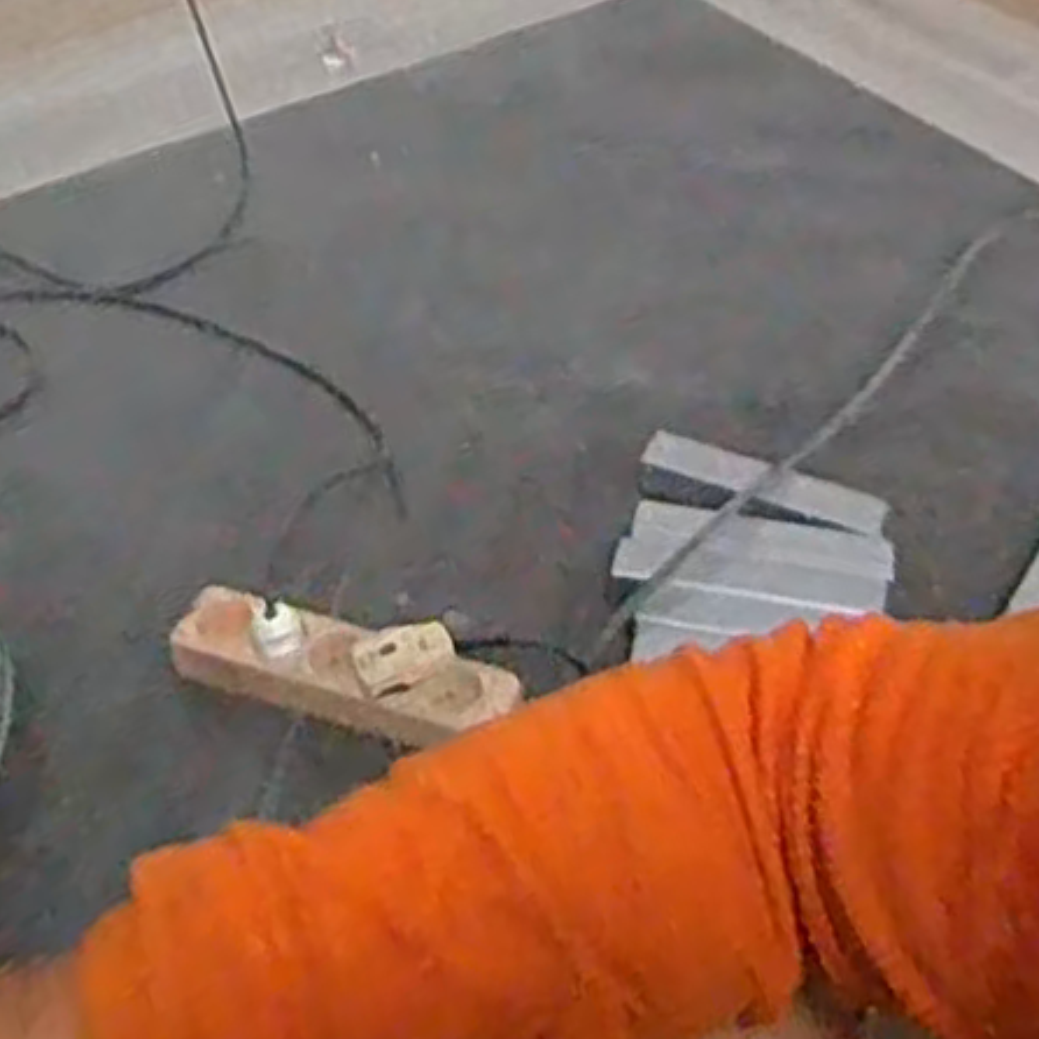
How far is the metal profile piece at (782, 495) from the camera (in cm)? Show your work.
Edges: (641, 454), (885, 526)
True span: about 20.3 cm
Span in pixels = sqrt((885 - 641)^2 + (526 - 454)^2) = 254 px
Focal length: about 1400 px
Depth = focal length * true span / span in pixels = 1400 * 20.3 / 254 = 111.9 cm
